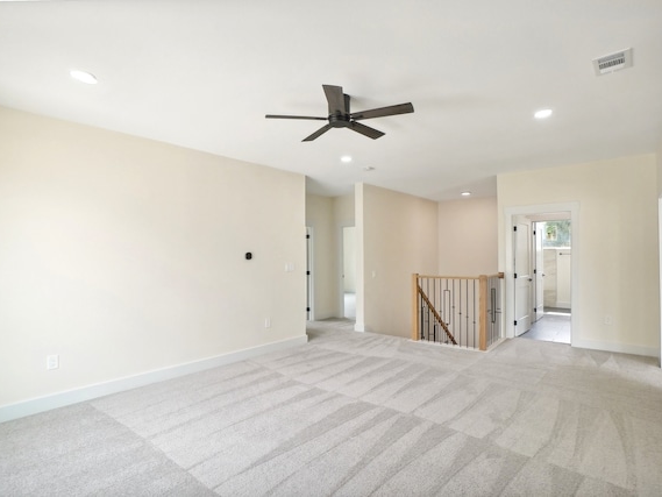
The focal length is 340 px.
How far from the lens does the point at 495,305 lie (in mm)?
6104

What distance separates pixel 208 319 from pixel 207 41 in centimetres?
325

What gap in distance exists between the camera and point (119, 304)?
3.62 metres

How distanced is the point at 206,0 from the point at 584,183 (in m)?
5.49

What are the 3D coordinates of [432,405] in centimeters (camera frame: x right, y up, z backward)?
(92, -143, -313)

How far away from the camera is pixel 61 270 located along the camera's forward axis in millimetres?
3249

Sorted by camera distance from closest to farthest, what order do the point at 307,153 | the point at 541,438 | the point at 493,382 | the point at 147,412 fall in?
the point at 541,438
the point at 147,412
the point at 493,382
the point at 307,153

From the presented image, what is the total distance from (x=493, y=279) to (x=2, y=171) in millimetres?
6895

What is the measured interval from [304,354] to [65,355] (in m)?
2.72

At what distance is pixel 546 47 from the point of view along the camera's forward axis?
7.12 ft

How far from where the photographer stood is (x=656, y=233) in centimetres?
455

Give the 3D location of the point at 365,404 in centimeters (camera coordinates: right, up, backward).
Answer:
(32, -143, -315)

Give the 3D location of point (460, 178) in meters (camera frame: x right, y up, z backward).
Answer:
(2.24, 1.21, -5.96)

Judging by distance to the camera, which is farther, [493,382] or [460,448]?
[493,382]

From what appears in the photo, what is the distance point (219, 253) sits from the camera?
4.50 meters

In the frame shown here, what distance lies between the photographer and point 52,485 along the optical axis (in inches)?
83.5

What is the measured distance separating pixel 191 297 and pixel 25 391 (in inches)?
66.2

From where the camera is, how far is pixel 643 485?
2044mm

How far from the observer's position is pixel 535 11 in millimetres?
1851

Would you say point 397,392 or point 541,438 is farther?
point 397,392

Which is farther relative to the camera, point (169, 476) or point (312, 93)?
point (312, 93)

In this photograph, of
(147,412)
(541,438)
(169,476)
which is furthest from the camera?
(147,412)

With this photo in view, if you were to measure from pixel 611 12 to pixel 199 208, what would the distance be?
13.4ft
